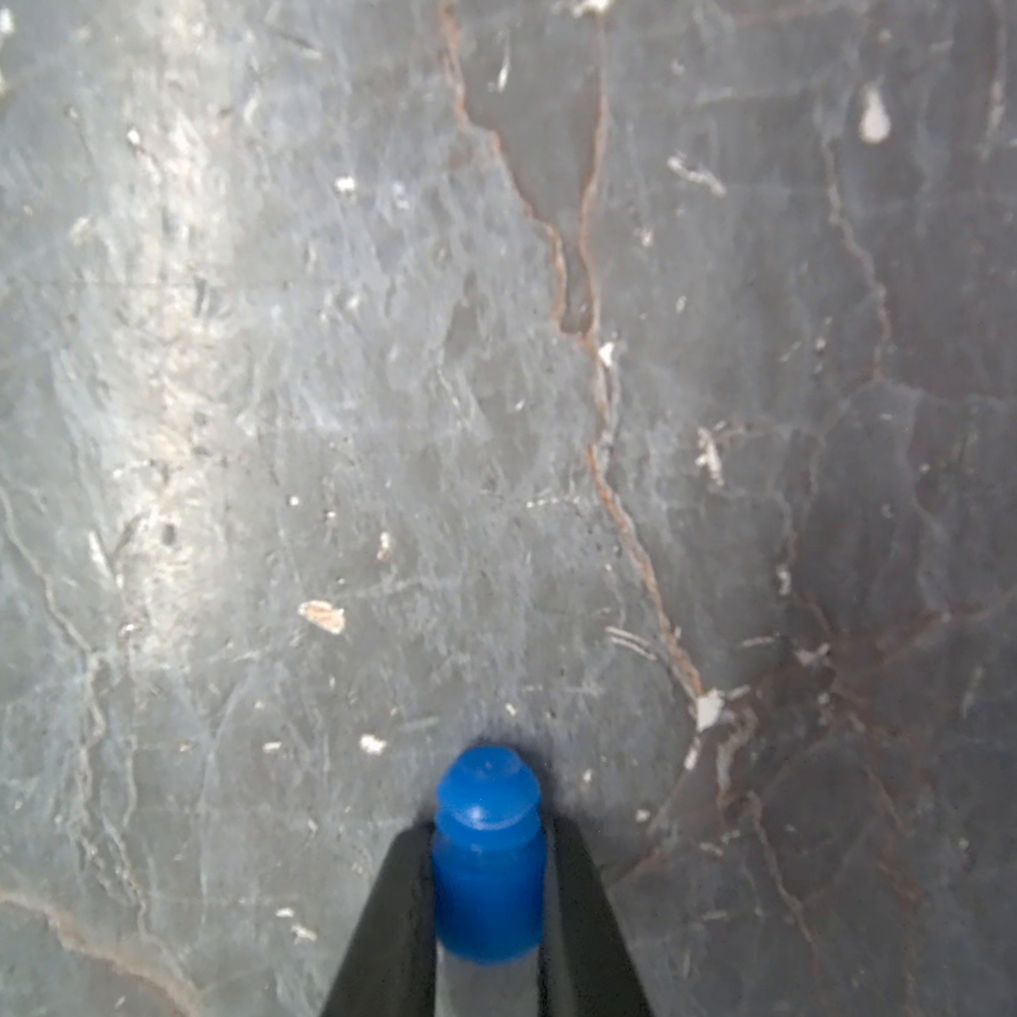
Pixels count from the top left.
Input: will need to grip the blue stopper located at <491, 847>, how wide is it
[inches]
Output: Roughly 0.6 inches
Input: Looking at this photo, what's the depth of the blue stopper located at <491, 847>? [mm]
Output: Roughly 87 millimeters
